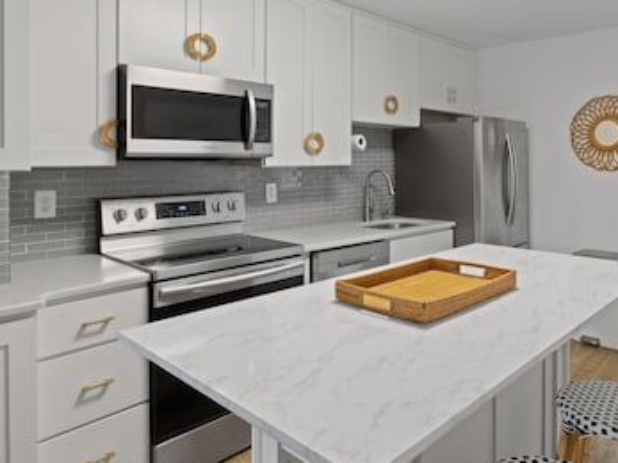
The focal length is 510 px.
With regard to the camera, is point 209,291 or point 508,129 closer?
point 209,291

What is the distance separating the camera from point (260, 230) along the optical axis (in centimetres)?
322

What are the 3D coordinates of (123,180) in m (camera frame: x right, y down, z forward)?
(-0.86, -0.26, 2.66)

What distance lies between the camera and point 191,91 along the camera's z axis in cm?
245

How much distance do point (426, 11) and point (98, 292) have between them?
2488 millimetres

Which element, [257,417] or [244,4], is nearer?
[257,417]

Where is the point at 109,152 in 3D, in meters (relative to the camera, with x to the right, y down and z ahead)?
(-0.82, -0.35, 2.35)

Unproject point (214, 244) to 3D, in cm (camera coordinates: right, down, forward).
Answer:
(-45, 5, 276)

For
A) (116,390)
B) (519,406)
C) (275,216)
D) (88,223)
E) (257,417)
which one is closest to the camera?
(257,417)

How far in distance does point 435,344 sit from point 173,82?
1.79m

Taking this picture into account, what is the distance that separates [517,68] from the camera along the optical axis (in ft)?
12.8

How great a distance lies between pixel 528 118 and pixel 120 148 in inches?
119

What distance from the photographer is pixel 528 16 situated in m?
3.14

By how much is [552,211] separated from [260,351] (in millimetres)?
3339

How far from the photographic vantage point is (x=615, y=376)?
289cm

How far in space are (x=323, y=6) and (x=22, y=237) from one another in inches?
75.6

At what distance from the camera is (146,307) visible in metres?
2.20

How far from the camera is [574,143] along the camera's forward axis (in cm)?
359

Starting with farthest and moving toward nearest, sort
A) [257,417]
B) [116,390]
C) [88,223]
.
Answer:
[88,223] → [116,390] → [257,417]

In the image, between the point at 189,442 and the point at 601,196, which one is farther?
the point at 601,196

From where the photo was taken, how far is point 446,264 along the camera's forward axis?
1.74 meters

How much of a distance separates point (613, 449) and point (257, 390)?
81.6 inches

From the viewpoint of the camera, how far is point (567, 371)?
1.85 meters
